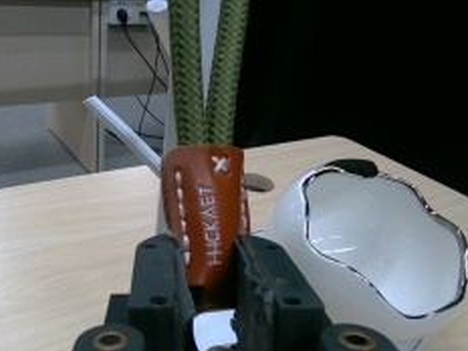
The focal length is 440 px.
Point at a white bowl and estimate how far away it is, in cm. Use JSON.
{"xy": [378, 251], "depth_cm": 35.2}
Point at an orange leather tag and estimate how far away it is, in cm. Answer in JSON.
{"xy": [204, 204], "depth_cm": 10.8}
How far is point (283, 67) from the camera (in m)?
1.37
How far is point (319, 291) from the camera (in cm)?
26.2
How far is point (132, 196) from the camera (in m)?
0.47
